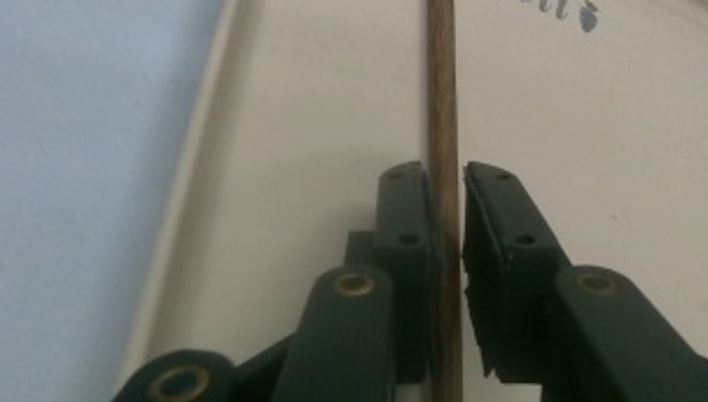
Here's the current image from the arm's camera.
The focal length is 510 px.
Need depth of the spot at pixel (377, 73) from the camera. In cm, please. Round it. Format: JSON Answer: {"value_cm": 13}
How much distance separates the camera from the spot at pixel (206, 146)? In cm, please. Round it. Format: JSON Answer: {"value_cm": 10}
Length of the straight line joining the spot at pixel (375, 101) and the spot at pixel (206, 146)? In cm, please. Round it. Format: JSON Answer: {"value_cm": 4}
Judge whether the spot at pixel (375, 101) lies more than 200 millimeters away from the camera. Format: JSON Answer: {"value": false}
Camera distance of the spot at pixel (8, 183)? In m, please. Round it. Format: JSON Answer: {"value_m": 0.09}
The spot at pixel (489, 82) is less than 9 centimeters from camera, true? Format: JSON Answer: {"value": false}
